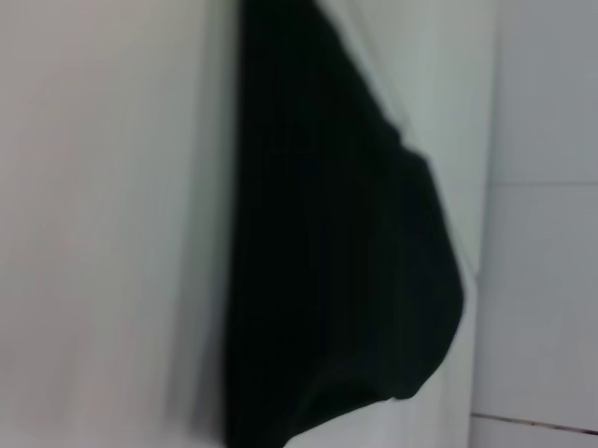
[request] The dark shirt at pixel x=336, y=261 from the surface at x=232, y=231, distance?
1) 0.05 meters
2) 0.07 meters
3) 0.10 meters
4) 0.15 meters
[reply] 3)
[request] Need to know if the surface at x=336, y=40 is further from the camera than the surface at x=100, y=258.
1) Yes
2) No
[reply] 1)
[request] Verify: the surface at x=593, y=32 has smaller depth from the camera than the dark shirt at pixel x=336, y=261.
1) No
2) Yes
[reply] 1)
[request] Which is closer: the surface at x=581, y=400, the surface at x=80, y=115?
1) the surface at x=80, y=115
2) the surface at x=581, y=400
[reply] 1)
